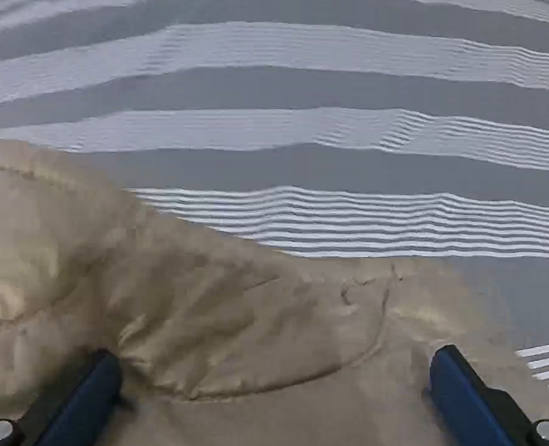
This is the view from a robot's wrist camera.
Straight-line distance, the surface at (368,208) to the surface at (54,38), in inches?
About 25.9 inches apart.
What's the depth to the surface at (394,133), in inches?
It's 17.7 inches away.
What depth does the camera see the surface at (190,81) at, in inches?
About 20.4 inches.
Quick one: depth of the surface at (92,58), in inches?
The depth is 22.0 inches.
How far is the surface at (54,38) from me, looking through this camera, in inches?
22.6 inches or so.
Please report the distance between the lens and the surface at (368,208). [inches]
About 13.7 inches from the camera.
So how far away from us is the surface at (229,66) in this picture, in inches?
Its depth is about 20.7 inches.
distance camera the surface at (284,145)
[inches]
It's roughly 16.9 inches from the lens.
